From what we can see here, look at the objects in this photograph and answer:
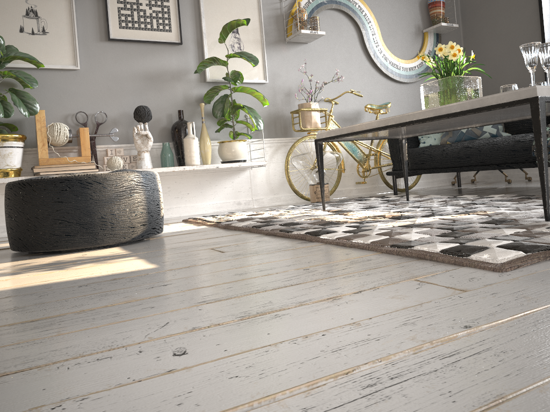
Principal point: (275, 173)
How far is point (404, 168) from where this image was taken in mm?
3268

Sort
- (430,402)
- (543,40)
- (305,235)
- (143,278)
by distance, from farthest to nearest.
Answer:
1. (543,40)
2. (305,235)
3. (143,278)
4. (430,402)

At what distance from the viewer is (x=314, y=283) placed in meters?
1.12

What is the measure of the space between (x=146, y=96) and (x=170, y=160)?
1.85ft

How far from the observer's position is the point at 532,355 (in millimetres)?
624

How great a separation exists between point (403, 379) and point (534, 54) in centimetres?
187

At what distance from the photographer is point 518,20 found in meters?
4.85

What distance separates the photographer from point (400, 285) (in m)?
1.04

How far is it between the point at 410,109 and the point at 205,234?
338cm

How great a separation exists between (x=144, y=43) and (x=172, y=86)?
39 centimetres

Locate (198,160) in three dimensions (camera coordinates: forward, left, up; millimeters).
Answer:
(3617, 578, 102)

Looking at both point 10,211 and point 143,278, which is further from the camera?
point 10,211

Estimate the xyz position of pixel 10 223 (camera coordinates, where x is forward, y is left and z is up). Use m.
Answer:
(2.13, 1.18, -0.22)

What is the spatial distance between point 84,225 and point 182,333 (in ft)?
4.56

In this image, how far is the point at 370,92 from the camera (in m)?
4.80

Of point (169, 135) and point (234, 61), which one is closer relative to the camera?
point (169, 135)

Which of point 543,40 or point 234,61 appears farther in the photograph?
point 543,40

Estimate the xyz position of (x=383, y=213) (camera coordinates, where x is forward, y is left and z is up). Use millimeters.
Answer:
(2529, -576, -211)

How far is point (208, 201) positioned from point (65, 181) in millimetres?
1937

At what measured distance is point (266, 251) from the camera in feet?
5.46

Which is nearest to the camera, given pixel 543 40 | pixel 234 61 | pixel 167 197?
pixel 167 197

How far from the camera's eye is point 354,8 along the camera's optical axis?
15.5 feet

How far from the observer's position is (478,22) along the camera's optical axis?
5.26 meters
